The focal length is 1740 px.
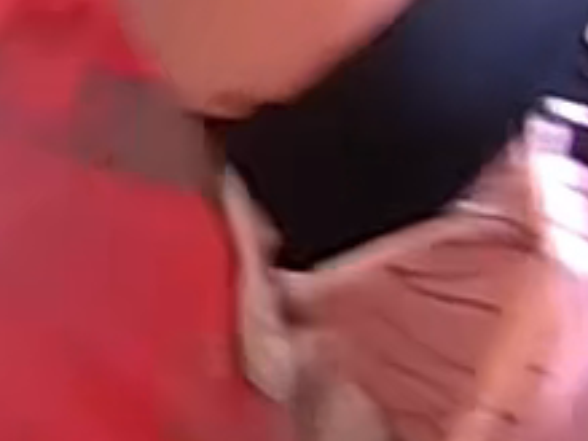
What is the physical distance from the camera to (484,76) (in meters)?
0.300

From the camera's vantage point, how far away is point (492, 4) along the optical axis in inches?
11.95

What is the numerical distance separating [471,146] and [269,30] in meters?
0.040

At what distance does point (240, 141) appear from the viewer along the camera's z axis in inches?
12.69

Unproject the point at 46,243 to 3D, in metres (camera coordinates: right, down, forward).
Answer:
(-0.118, 0.011, 0.823)

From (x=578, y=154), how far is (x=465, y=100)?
21mm

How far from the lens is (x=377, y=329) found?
12.64 inches

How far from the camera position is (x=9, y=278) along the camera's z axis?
2.703 ft

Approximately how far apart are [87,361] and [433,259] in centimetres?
54.3

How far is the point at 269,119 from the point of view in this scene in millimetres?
315

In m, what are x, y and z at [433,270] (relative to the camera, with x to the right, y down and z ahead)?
(0.024, 0.009, 0.309)

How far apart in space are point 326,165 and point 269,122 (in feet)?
0.042

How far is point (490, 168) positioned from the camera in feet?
0.979

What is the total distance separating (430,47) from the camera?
0.301 m

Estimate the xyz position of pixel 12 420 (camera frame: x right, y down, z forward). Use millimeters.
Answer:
(-136, 97, 834)

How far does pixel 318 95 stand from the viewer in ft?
1.014

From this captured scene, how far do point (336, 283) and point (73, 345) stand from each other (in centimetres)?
52.8
